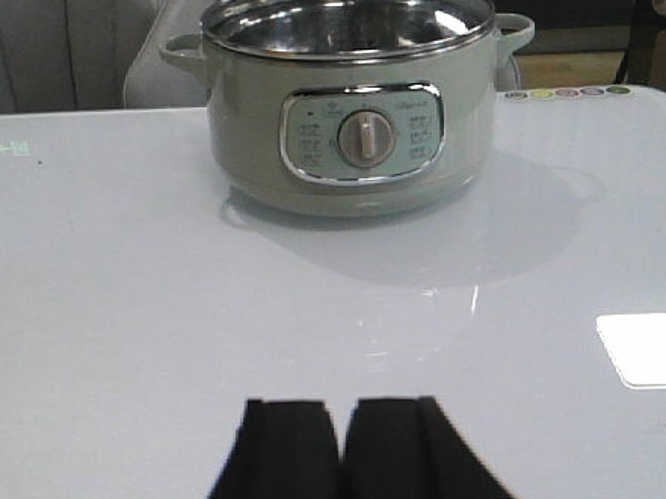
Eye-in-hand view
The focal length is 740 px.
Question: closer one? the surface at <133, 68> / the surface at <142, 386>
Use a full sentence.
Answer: Between the surface at <133, 68> and the surface at <142, 386>, the one that comes first in depth is the surface at <142, 386>.

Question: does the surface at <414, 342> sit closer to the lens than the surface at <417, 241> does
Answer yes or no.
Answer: Yes

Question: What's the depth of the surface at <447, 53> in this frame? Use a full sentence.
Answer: In camera coordinates, the surface at <447, 53> has a depth of 21 in.

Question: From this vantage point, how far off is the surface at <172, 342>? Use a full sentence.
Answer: As far as I can tell, the surface at <172, 342> is 19 in from the camera.

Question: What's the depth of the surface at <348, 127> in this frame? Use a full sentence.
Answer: The camera is separated from the surface at <348, 127> by 21 in.

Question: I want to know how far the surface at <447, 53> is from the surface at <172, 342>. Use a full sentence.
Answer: From the surface at <447, 53> to the surface at <172, 342> it is 11 in.

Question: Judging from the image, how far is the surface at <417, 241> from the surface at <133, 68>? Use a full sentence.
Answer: The direct distance between the surface at <417, 241> and the surface at <133, 68> works out to 20 in.

